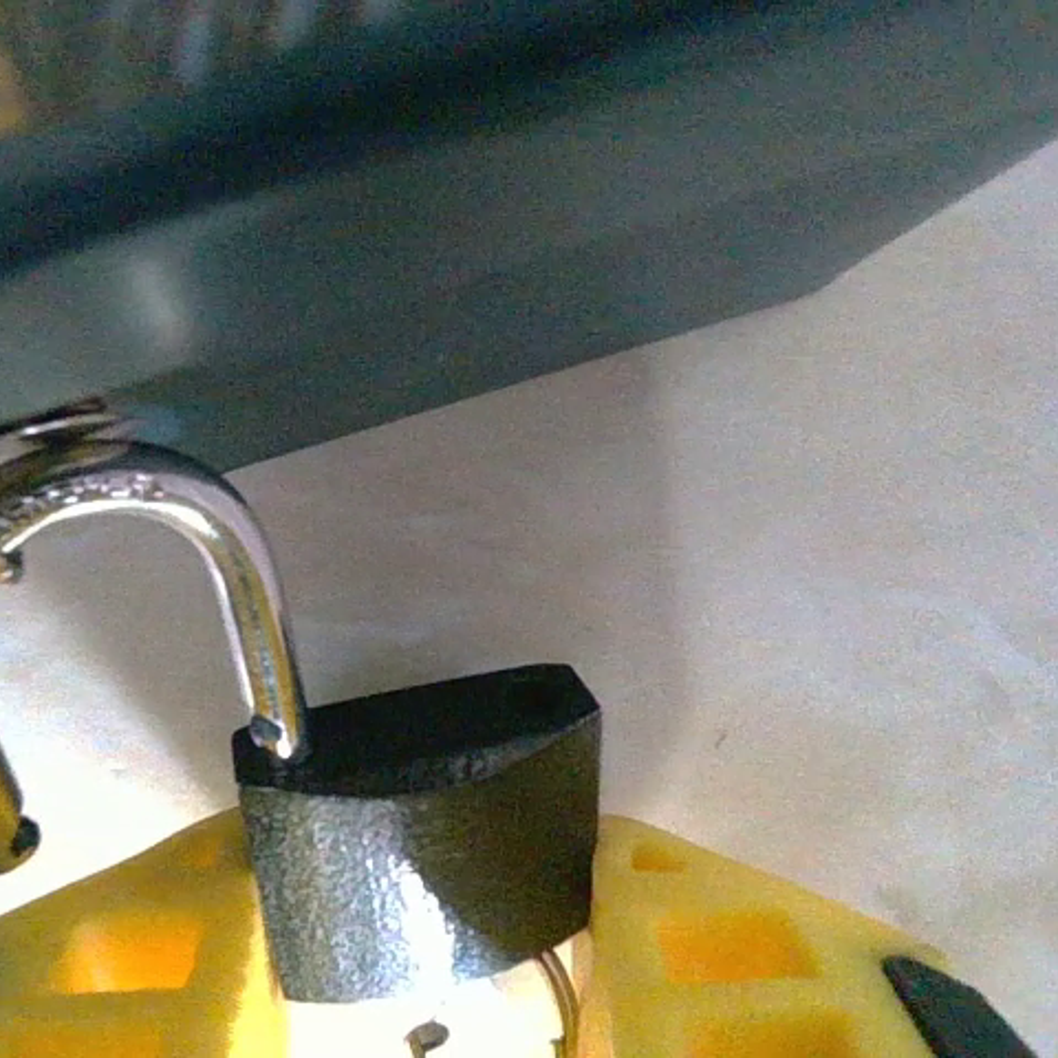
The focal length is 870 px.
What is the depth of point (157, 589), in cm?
9.7
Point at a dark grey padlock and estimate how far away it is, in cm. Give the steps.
Location: (424, 849)
Edge pixels: (255, 869), (595, 805)
Size in pixels = sqrt((595 - 255)**2 + (869 - 805)**2) = 346 px
Real size ~ 3.1 cm
Distance from the camera = focal length * real size / size in pixels = 870 * 3.1 / 346 = 7.8 cm
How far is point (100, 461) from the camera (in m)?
0.060
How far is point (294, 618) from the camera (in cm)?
9.7
